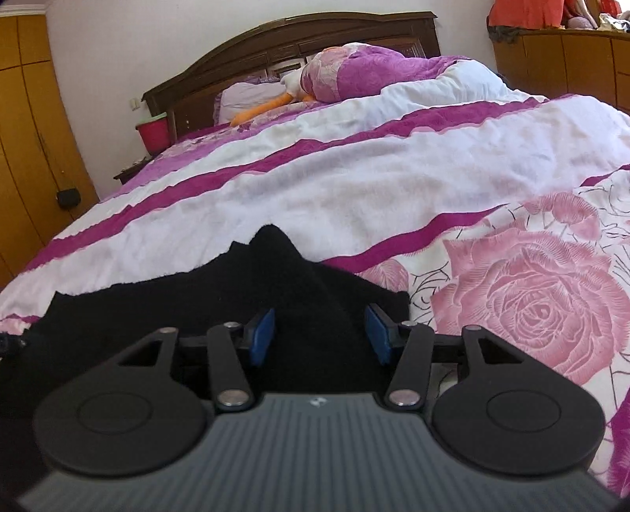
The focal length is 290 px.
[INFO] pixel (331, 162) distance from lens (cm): 31.0
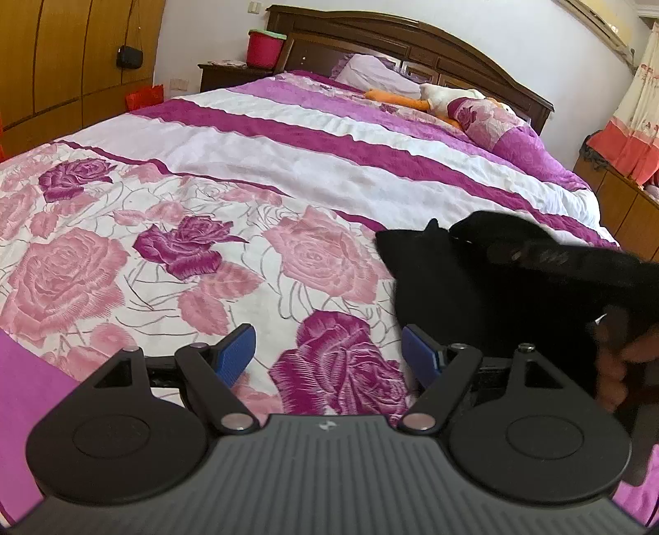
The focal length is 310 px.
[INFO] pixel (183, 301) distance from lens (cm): 19.8
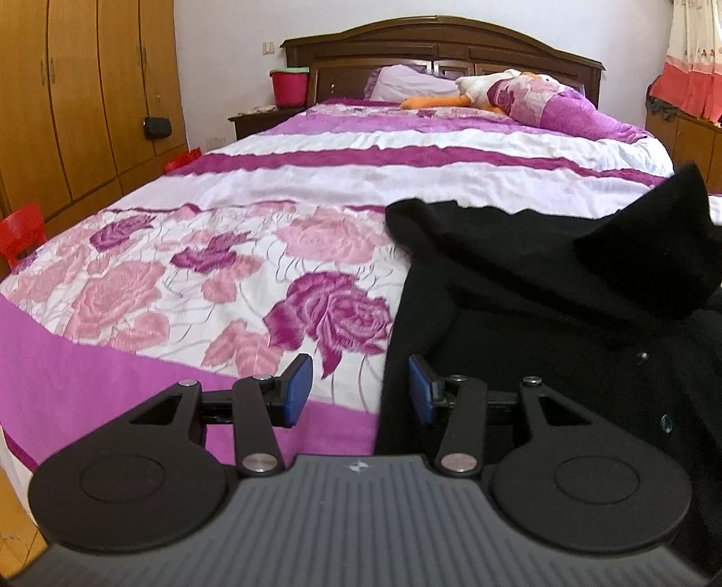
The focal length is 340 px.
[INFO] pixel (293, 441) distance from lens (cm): 16.6
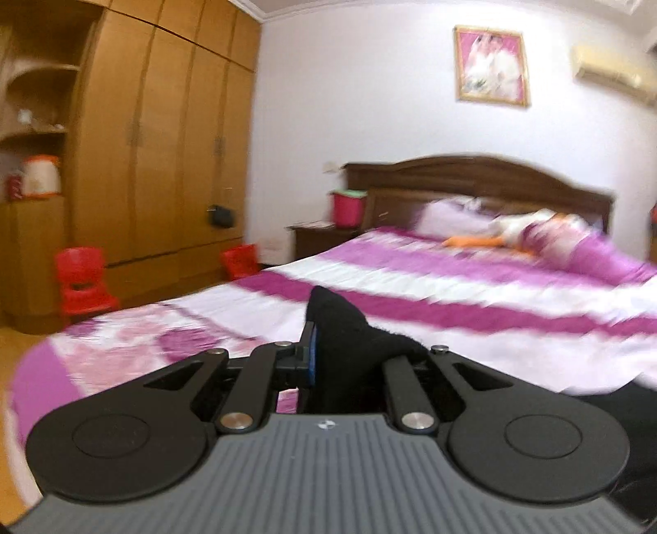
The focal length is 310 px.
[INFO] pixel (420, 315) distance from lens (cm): 63.1
